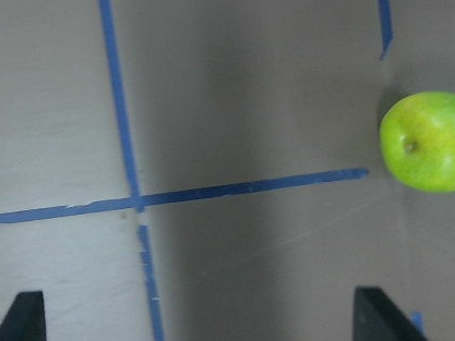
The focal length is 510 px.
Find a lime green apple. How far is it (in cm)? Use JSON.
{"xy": [435, 135], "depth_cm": 40.3}
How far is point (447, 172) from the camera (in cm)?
40.2
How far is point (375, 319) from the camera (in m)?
0.129
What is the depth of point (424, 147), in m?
0.406
